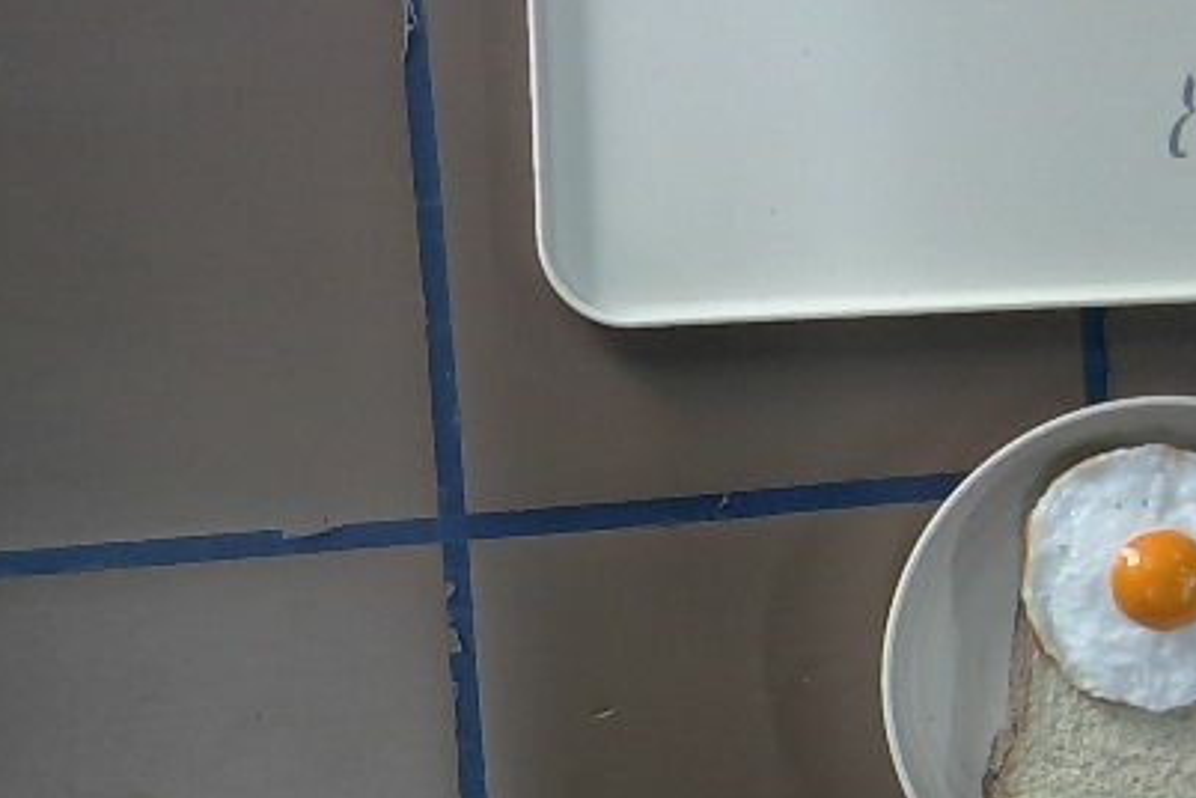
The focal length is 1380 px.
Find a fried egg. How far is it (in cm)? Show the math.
Pixel: (1158, 552)
Edge pixels: (1155, 445), (1155, 710)
Size in pixels = 710 − 445 = 265 px
Actual size ≈ 9.3 cm
Distance = focal length × actual size / size in pixels = 1380 × 9.3 / 265 = 48.4 cm
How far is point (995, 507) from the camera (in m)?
0.497
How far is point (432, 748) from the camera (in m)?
0.518
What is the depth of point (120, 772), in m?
0.523
